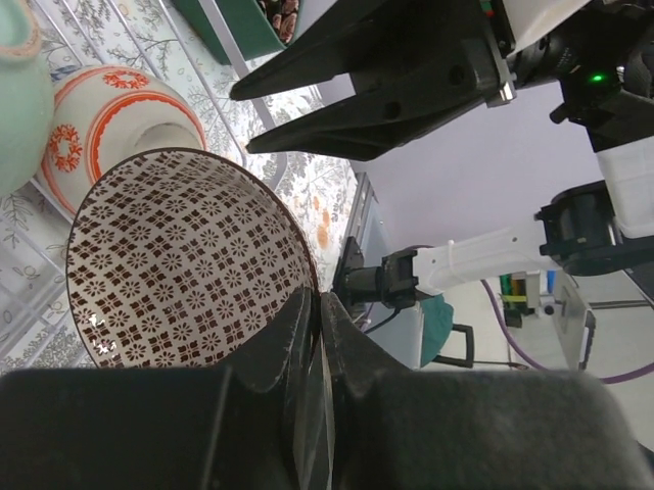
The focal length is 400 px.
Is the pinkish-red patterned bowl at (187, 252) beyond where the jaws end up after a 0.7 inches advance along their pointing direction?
yes

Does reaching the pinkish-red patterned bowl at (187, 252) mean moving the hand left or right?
left

